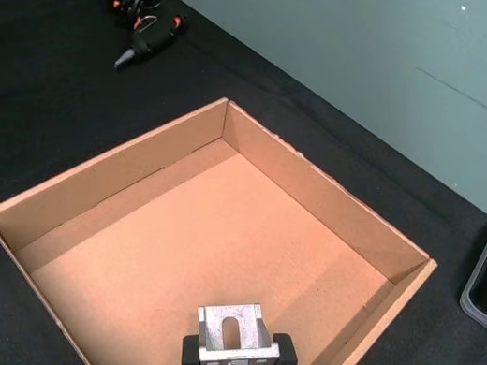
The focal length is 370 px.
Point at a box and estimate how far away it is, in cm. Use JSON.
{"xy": [202, 212], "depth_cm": 28.2}
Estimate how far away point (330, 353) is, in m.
0.231
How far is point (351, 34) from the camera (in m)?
0.609
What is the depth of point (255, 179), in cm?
31.0
